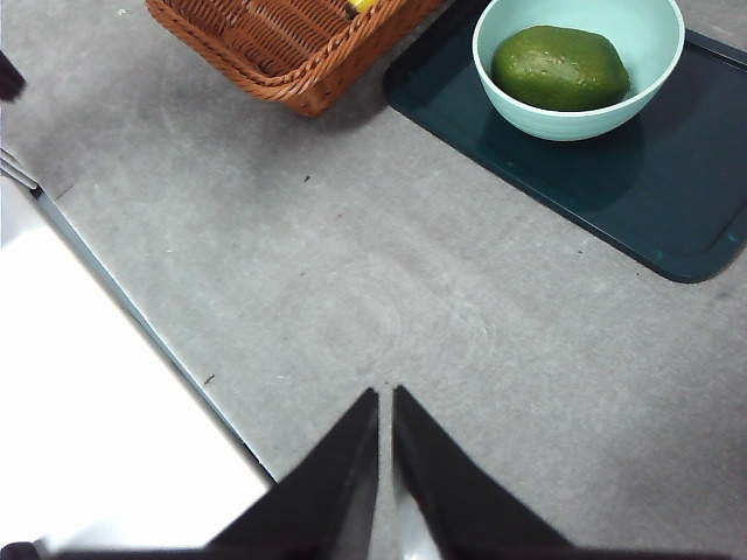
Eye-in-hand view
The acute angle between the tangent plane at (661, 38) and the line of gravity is 23 degrees.
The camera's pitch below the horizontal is 64 degrees.
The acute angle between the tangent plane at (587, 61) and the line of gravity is 79 degrees.
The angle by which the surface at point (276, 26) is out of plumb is 88 degrees.
